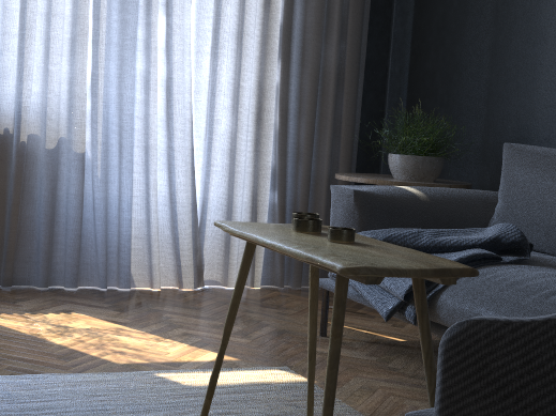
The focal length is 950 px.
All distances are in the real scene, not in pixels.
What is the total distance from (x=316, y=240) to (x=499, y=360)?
1.01m

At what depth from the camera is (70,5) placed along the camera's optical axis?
4.19 meters

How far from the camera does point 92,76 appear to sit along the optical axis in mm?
4214

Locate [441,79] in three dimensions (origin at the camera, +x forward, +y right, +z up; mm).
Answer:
(4638, 790, 622)

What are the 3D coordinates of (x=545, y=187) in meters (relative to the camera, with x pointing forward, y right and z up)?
(3.36, 0.93, 0.07)

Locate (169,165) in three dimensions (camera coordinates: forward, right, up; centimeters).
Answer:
(438, -50, 20)

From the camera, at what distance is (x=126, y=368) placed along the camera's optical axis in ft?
9.89

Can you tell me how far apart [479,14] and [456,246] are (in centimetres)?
164

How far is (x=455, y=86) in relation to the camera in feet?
14.9

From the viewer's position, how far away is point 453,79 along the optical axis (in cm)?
455

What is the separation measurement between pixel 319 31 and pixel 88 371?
7.66 ft

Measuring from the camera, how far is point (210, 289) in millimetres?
4550

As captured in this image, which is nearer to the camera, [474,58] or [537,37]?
[537,37]

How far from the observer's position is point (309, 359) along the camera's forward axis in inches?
102

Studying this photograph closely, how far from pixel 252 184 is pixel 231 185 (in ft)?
0.41

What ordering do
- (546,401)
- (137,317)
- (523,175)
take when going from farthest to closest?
(137,317), (523,175), (546,401)

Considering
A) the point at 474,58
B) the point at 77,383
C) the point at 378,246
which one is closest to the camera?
the point at 378,246

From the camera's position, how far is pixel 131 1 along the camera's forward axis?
13.9 ft

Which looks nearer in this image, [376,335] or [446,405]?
[446,405]

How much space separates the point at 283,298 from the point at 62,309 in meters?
1.09

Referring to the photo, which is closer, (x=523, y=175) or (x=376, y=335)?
(x=523, y=175)

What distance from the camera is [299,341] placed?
11.8 ft

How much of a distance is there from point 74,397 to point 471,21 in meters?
2.69
